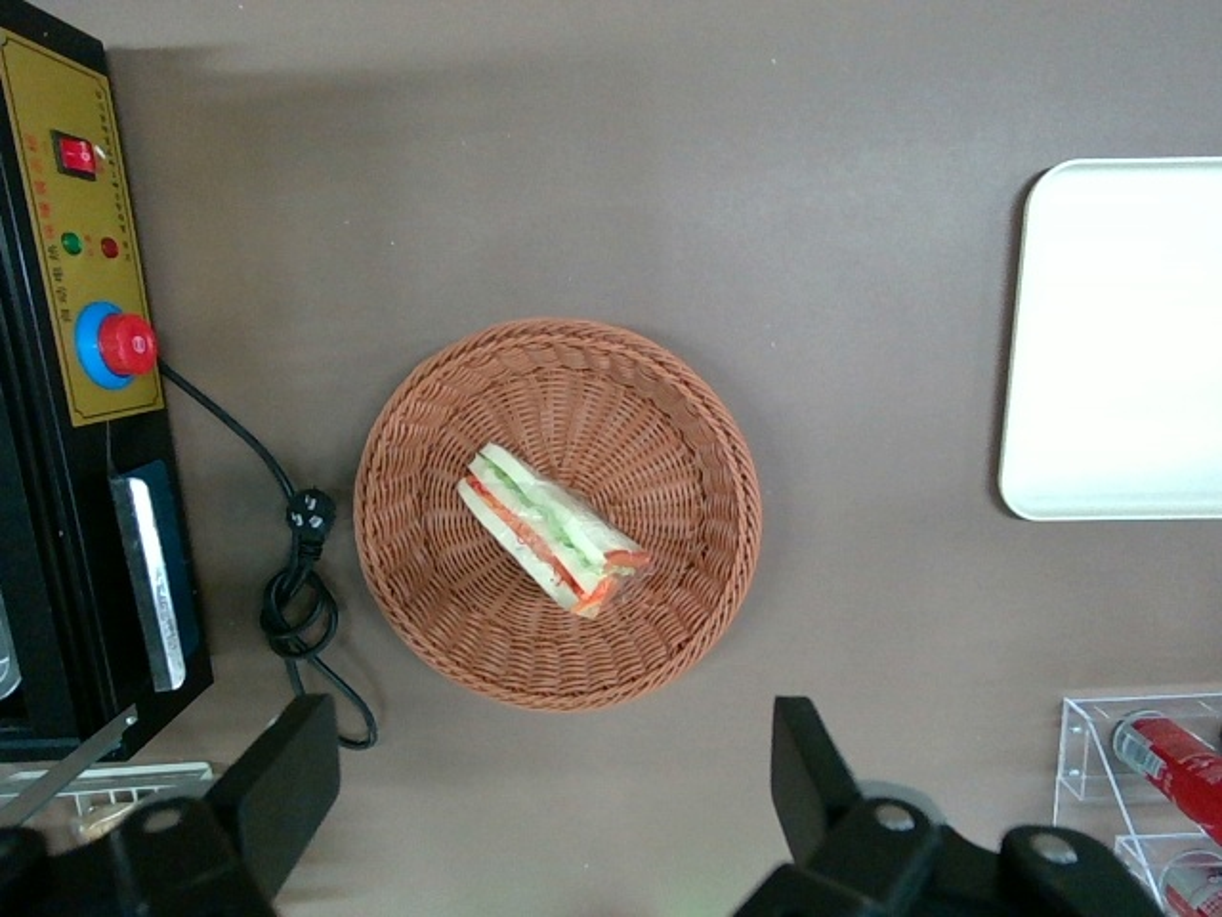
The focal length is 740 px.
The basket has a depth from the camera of 57cm.
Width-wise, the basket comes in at 29cm.
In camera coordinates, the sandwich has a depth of 49cm.
